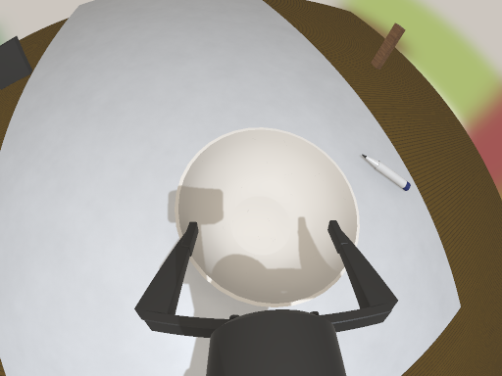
Prompt: Teleop question: on the wrist feed, do I drive up or down to aim at the spot at 214,166?
Response: Looks like up.

Prompt: How far away from the fingertips is the marker seen at 388,173?
Response: About 24.5 centimeters straight-line.

Prompt: Would the hand remain short of the bowl seen at 266,215 following a 9 centimeters forward move along its axis? Reply YES or NO.
Response: NO

Prompt: Is the gripper to the left of the spot at 214,166 in the image? Reply YES or NO.
Response: NO

